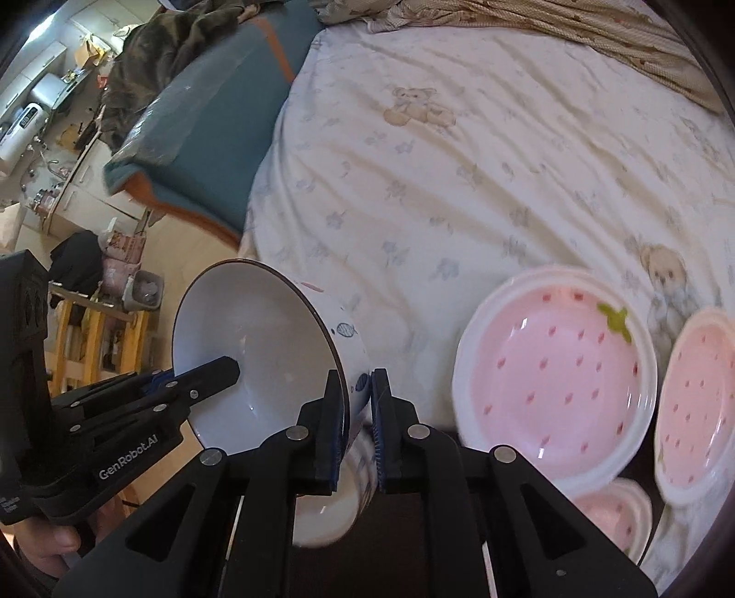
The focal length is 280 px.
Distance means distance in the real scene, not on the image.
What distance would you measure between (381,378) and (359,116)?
398mm

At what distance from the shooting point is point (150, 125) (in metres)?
0.210

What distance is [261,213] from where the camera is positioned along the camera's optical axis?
0.356m

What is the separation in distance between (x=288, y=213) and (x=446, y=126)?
234 millimetres

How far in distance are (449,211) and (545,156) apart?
0.146 metres

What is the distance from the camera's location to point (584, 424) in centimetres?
16.8

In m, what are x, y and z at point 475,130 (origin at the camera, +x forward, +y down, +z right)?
(0.279, -0.216, 0.147)

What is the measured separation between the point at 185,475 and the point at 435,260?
0.263 metres

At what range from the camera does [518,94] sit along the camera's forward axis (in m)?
0.273

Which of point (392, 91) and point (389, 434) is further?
point (392, 91)

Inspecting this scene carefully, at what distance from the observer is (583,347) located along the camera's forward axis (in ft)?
0.631

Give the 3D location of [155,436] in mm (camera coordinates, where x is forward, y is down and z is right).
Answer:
(95, 59, -91)

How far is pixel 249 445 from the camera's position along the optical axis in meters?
0.145

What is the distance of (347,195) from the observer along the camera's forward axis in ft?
1.051

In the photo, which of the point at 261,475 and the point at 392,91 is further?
the point at 392,91

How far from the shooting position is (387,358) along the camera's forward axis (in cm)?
26.1

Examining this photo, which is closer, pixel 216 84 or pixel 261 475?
pixel 261 475

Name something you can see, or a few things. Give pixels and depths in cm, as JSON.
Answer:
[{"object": "bowl", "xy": [256, 354], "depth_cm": 15.9}, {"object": "teal cushion", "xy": [220, 111], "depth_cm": 30.1}]
